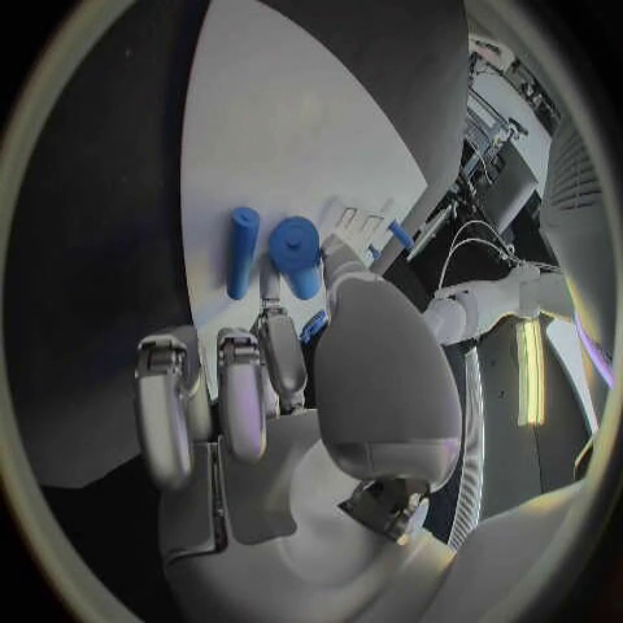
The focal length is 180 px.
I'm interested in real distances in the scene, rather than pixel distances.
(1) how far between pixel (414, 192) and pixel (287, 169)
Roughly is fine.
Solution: 27 centimeters
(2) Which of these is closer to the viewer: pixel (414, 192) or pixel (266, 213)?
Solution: pixel (266, 213)
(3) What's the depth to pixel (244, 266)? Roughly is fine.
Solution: 9 centimeters
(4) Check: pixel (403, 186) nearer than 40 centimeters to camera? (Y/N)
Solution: Y
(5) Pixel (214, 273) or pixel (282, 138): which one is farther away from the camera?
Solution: pixel (214, 273)
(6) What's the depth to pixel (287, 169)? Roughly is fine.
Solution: 8 centimeters
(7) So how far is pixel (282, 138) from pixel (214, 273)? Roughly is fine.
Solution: 7 centimeters
